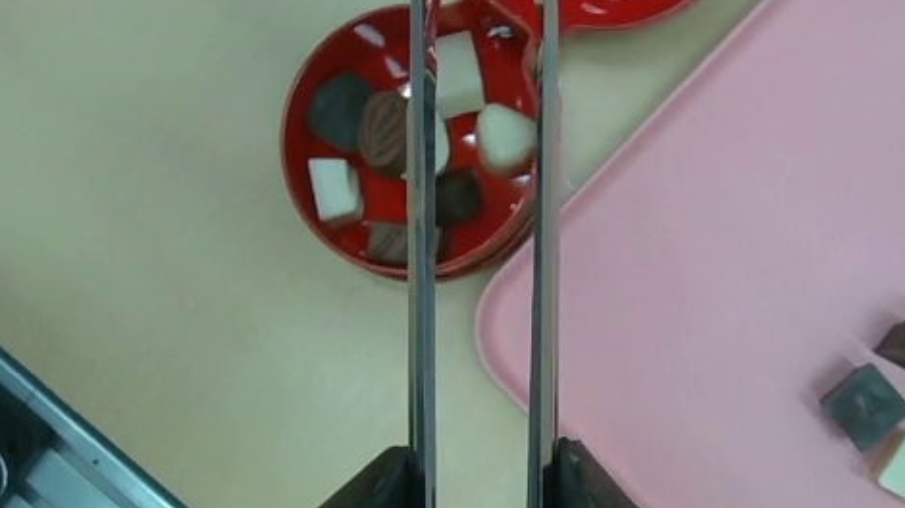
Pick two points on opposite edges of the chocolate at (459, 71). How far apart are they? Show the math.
Physical size ~ 3.2 cm
Opposite edges: (458, 33), (461, 112)
Apparent size = sqrt((461 - 458)**2 + (112 - 33)**2) = 79 px
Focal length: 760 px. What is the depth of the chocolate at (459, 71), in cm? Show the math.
Depth = focal length * physical size / apparent size = 760 * 3.2 / 79 = 30.8 cm
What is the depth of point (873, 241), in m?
0.320
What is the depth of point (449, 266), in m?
0.310
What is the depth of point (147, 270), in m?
0.357
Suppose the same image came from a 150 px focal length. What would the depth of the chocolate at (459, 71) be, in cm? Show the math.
Depth = focal length * physical size / apparent size = 150 * 3.2 / 79 = 6.1 cm
